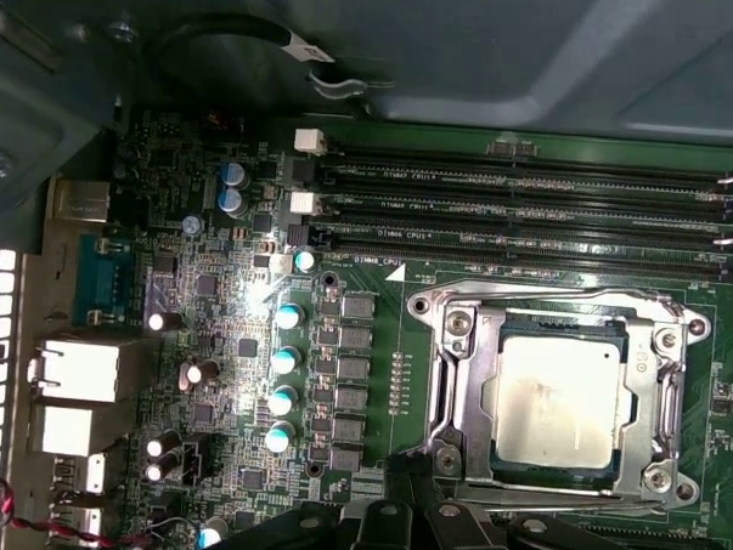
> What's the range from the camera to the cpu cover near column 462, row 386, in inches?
6.3 inches
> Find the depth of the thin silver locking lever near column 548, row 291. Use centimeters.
16.2 centimeters
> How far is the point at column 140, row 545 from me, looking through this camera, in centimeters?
15.6 centimeters
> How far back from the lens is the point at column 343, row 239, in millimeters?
166 millimeters
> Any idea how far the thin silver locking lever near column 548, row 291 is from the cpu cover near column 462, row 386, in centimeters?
4.3 centimeters
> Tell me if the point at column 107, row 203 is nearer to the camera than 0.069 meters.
No
